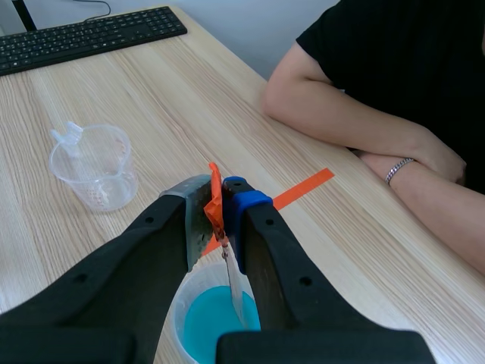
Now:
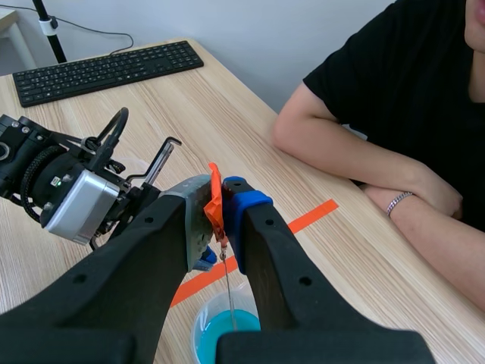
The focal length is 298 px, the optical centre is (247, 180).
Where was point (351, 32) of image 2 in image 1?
out of view
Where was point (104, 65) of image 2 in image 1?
[77, 32]
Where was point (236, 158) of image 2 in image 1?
[224, 128]
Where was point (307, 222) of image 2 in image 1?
[300, 192]
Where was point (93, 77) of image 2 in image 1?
[65, 45]
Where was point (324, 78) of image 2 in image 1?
[320, 36]
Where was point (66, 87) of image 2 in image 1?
[35, 56]
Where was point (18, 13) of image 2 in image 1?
out of view
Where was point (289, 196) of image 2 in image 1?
[282, 166]
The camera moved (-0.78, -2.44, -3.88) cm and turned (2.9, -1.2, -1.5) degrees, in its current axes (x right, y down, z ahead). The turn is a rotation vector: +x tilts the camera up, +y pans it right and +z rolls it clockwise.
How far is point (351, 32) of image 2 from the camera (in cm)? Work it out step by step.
Match in image 1: out of view, so can't triangulate
Depth: about 76.7 cm
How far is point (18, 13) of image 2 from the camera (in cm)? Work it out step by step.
Match in image 1: out of view, so can't triangulate
Depth: about 86.9 cm
